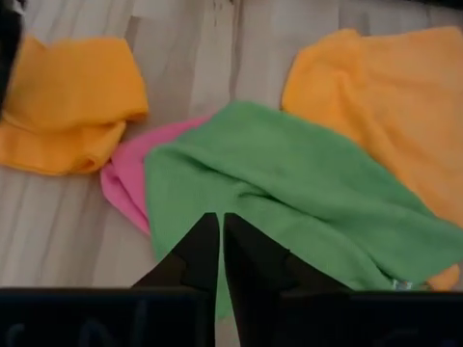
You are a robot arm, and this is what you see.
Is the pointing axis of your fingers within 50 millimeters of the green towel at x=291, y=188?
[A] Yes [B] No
[B]
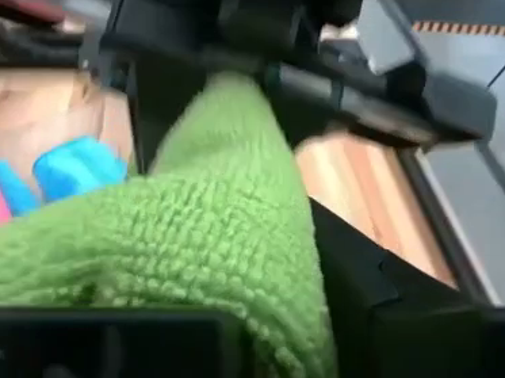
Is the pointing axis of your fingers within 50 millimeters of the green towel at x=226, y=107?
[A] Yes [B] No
[A]
